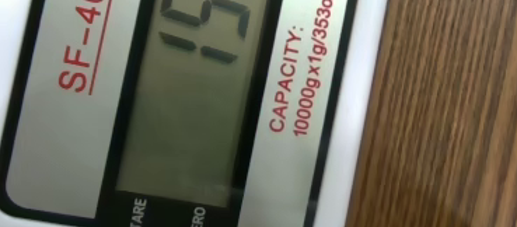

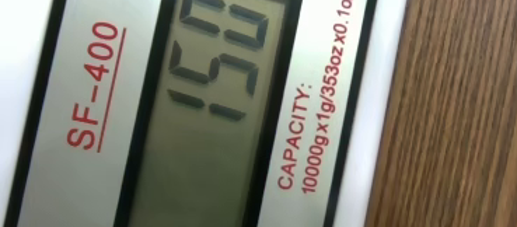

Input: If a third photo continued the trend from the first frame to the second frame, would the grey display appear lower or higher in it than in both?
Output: lower
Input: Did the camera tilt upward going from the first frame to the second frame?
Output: yes
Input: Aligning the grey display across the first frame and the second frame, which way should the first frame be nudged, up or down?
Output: down
